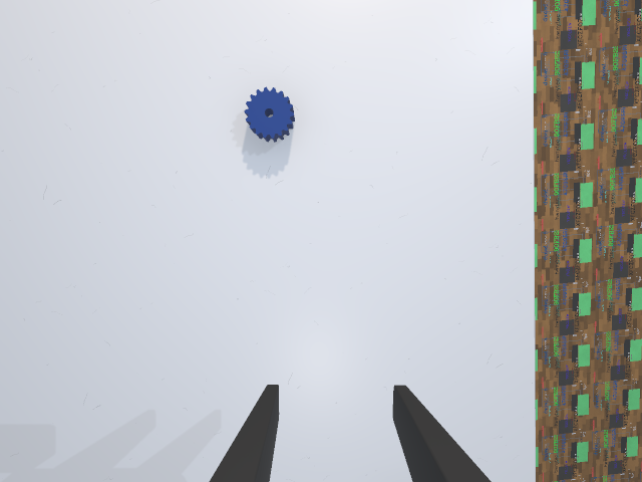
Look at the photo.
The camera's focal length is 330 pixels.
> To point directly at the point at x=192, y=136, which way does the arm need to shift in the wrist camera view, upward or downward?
The answer is up.
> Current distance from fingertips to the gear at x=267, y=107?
21.2 cm in a straight line.
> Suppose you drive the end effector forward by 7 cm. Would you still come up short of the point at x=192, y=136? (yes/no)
Yes
